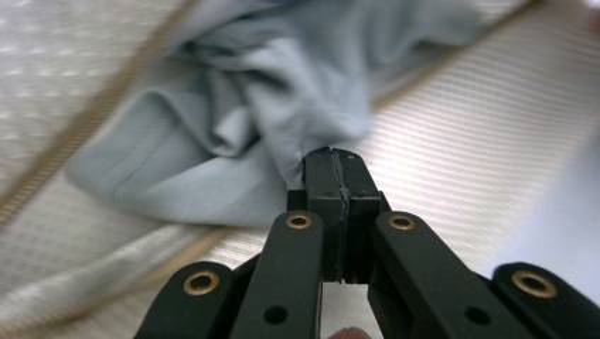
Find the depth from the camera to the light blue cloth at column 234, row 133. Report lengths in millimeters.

112 mm

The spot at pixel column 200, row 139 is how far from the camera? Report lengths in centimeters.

11.8 cm

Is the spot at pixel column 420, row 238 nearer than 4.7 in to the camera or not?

Yes

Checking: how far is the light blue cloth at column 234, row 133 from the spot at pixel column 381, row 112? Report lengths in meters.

0.065 m

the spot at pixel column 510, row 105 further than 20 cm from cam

No

